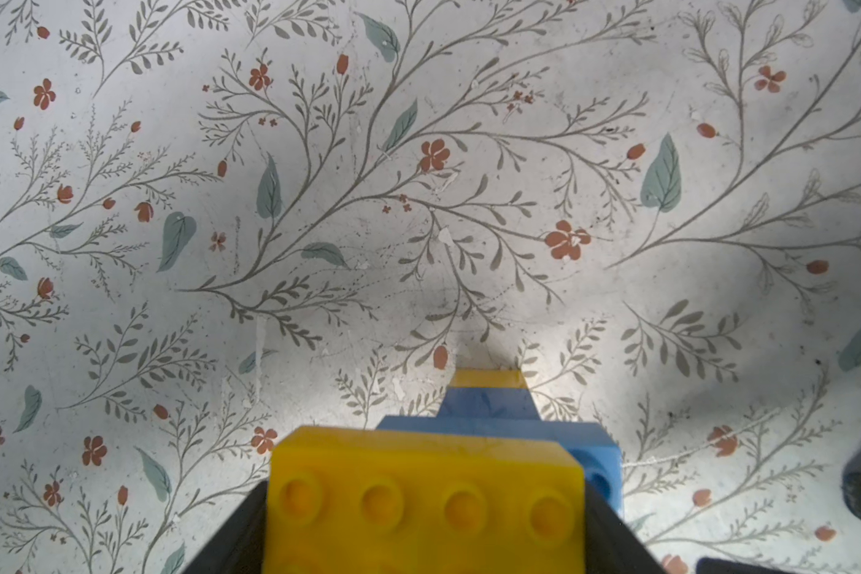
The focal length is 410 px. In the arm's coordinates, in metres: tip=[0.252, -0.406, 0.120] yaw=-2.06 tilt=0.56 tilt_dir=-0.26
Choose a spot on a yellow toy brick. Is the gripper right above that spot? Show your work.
Yellow toy brick: at (426, 532)
Spot straight below the gripper: (416, 498)
Gap right in the picture ≈ 0.004 m
Gap up in the picture ≈ 0.002 m
Picture right, in the arm's axes = (cos(yaw), sin(yaw)) = (cos(-2.06), sin(-2.06)) = (-0.470, -0.883)
Picture up, in the arm's axes = (-sin(yaw), cos(yaw)) = (0.883, -0.470)
Move = gap right × picture right + gap up × picture up = 0.004 × (-0.470, -0.883) + 0.002 × (0.883, -0.470) = (0.000, -0.004) m
Target = tip + move = (0.252, -0.406) + (0.000, -0.004) = (0.252, -0.410) m
Length of the move = √(0.000² + (-0.004)²) = 0.004 m
Lined up (within 0.02 m)? 0.004 < 0.02, so yes
